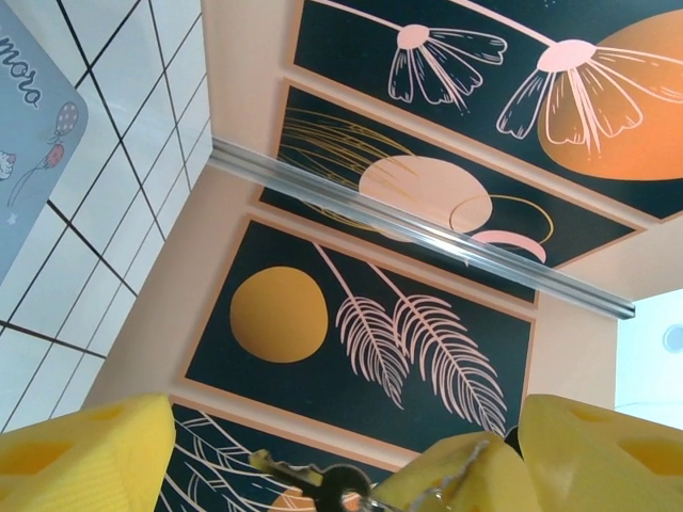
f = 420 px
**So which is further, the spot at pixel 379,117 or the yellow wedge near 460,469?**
That's the spot at pixel 379,117.

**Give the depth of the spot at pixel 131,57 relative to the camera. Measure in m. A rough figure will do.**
Close to 0.39 m.

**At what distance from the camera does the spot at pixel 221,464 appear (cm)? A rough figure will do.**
Somewhere near 67 cm.

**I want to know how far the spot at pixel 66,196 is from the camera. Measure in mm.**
The camera is 370 mm from the spot at pixel 66,196.

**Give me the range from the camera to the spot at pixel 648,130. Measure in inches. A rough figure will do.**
Around 20 in.

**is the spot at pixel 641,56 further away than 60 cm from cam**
no

